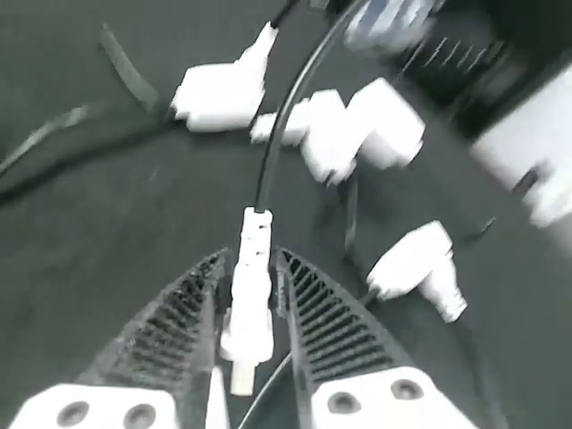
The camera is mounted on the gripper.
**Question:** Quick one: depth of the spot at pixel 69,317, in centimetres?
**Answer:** 18.5

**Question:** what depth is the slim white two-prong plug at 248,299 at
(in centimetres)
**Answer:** 11.9

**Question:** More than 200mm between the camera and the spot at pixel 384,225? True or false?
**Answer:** True.

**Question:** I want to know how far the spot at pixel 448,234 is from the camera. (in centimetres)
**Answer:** 31.2

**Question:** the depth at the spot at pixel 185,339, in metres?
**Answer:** 0.094

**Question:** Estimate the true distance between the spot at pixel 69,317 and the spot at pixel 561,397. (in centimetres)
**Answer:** 31.1

